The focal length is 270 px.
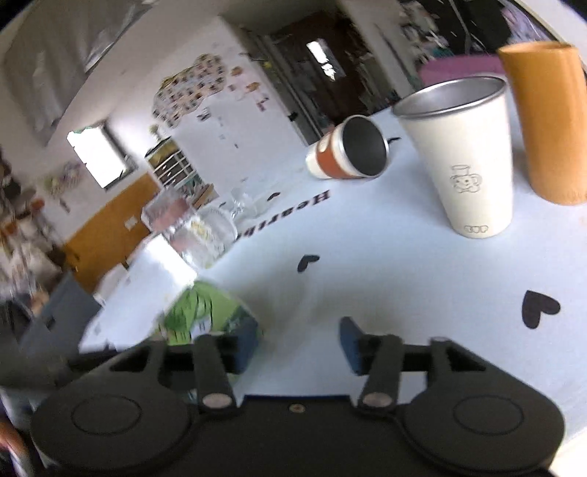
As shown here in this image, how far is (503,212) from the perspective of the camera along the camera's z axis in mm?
153

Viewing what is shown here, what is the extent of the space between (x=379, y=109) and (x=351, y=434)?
108.06 inches

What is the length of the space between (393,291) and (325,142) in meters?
0.228

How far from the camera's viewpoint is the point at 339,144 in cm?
30.6

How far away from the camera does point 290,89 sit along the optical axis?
3060mm

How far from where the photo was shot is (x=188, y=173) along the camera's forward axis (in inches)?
101.23

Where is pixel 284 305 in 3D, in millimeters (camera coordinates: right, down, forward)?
(-14, 46, 242)

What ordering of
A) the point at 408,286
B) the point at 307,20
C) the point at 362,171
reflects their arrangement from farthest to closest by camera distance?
the point at 307,20, the point at 362,171, the point at 408,286

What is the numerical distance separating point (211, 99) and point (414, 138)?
2676 mm

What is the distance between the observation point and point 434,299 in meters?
0.163

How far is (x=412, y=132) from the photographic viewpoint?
14.6 cm

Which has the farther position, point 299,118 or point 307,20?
point 307,20

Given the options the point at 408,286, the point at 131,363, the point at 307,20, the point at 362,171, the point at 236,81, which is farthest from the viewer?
the point at 307,20

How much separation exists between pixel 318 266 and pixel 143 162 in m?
3.151

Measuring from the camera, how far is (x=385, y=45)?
1758 millimetres

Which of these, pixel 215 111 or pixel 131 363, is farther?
pixel 215 111

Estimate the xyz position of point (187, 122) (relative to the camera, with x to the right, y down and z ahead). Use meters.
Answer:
(-1.132, -1.337, 2.360)

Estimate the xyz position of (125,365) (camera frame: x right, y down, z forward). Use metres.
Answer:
(-0.057, 0.036, 0.070)

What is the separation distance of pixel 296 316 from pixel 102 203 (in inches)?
104.42

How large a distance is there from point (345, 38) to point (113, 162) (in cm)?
374.1

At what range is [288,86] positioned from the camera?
3062 millimetres

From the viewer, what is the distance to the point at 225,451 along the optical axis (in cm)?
4.0

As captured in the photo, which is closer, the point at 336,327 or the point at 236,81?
the point at 336,327
